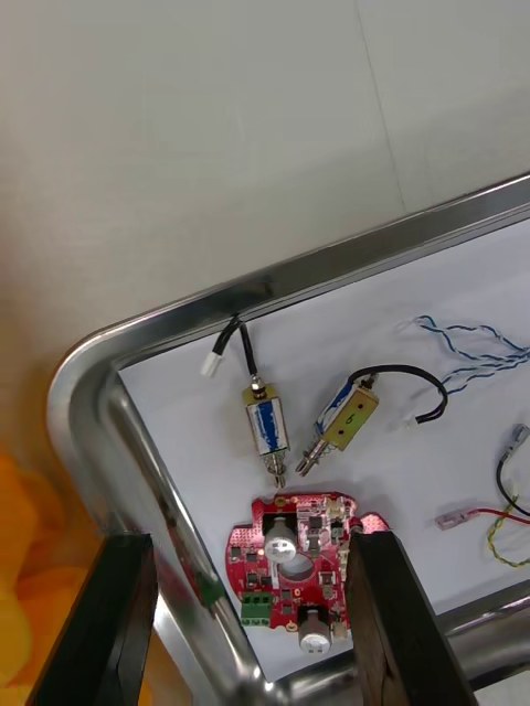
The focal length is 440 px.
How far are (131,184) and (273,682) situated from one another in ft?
0.924

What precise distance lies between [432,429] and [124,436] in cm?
15.2

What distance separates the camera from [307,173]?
0.597 ft

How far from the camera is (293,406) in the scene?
0.680 ft

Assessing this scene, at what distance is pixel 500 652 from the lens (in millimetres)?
239

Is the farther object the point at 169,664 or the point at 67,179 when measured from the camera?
the point at 169,664

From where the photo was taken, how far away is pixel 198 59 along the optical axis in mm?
165

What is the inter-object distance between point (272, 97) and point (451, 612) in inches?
11.62

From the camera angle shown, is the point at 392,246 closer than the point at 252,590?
Yes

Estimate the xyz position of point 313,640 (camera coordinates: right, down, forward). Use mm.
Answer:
(30, 152, 218)

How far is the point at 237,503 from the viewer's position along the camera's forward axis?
0.714 feet

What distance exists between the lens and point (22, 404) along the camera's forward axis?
0.191 meters

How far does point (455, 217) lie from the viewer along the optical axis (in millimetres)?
164

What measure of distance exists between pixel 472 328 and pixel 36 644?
22.1 cm

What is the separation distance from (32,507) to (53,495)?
0.012 m

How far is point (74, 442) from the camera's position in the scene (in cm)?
16.8

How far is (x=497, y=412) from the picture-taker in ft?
0.735

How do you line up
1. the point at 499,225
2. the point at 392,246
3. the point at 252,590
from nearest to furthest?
the point at 392,246 → the point at 499,225 → the point at 252,590

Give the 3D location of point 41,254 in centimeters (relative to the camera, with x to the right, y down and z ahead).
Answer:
(-8.7, -3.6, 17.6)

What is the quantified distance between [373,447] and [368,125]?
0.150 metres

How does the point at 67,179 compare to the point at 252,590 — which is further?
the point at 252,590

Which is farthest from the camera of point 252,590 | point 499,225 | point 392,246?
point 252,590

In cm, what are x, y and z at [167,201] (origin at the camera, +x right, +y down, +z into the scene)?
(-3.6, -5.8, 17.7)
